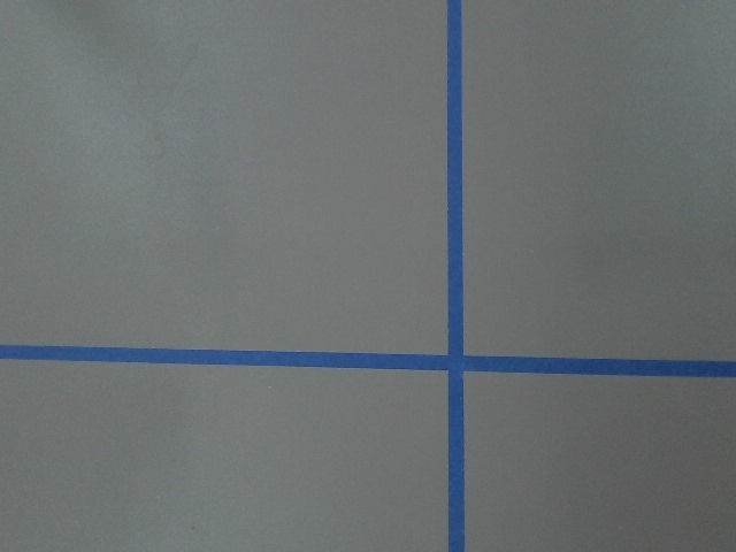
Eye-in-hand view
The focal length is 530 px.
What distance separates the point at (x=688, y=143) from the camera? Maybe 0.34 metres.
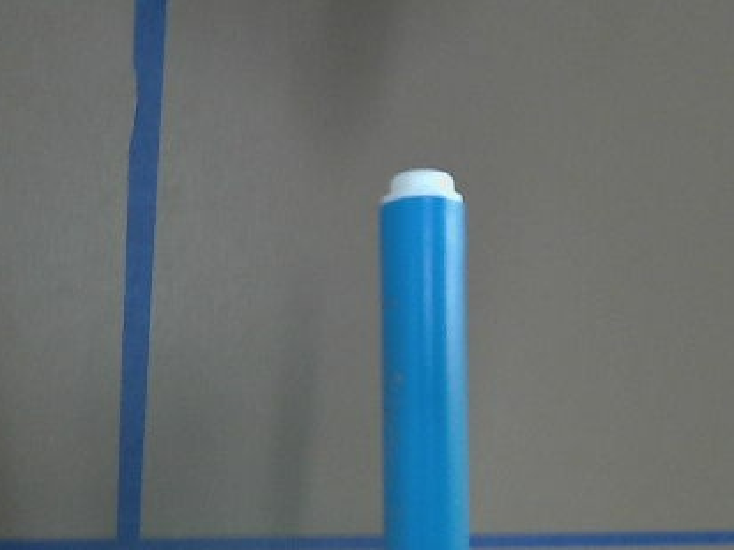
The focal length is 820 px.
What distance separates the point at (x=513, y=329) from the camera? Maybe 0.37 metres.
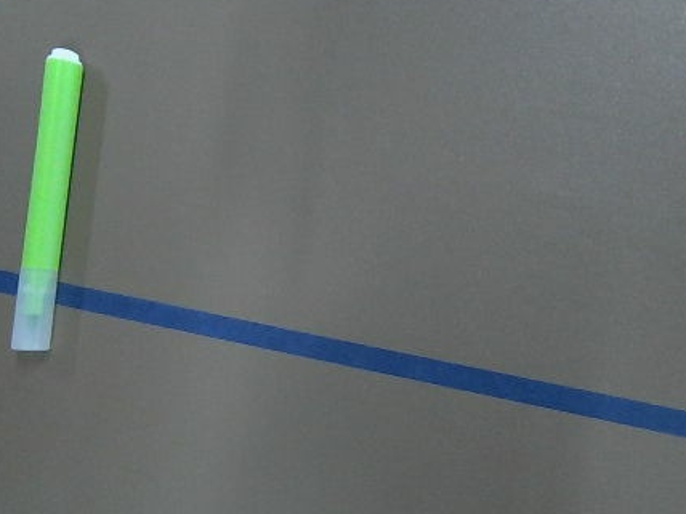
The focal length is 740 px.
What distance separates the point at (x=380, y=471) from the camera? Maybe 0.31 metres.
